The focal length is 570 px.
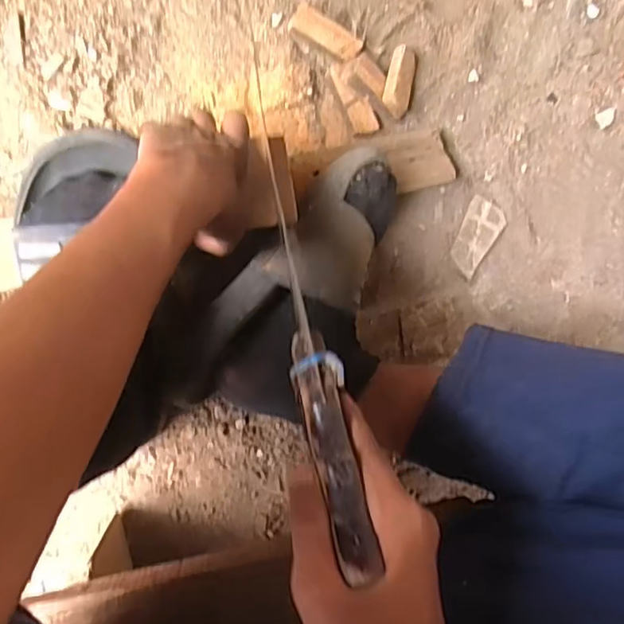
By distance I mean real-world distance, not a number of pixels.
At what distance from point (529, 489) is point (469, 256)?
0.27 metres

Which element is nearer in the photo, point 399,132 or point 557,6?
point 399,132

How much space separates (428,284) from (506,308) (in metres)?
0.09

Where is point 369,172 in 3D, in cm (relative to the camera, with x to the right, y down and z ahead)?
(4.6, -11.2, 45.6)

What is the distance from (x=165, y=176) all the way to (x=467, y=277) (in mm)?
363

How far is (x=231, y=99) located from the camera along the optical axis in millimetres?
529

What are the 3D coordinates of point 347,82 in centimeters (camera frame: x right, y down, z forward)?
(3.3, -21.6, 53.8)

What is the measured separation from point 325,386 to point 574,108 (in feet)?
1.52

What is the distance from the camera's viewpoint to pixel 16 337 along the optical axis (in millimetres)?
207

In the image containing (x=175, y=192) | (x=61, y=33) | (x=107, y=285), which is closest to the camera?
(x=107, y=285)

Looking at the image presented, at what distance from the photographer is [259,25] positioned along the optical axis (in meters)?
0.54

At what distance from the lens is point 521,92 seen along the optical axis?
0.59 metres

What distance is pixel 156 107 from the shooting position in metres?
0.52

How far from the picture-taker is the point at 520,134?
23.30 inches

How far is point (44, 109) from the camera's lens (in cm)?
49.8

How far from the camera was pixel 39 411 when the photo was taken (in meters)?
0.20

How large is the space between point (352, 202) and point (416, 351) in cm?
18.8

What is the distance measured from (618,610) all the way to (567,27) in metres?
0.56

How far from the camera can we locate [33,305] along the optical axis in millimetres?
220

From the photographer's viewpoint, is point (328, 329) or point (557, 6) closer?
point (328, 329)

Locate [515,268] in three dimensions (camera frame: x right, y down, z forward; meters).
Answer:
(0.211, -0.045, 0.593)

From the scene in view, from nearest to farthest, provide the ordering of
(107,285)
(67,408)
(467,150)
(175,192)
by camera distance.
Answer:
(67,408) < (107,285) < (175,192) < (467,150)

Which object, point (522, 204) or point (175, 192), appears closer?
point (175, 192)
